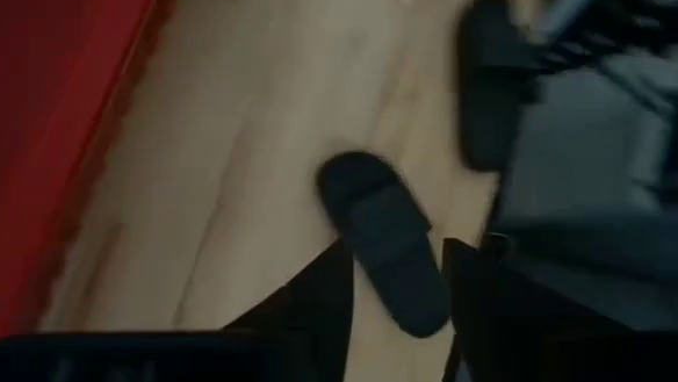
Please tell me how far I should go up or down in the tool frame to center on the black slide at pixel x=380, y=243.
Move the gripper 5.1 in down.
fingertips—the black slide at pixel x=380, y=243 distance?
The black slide at pixel x=380, y=243 is 11.4 in away.
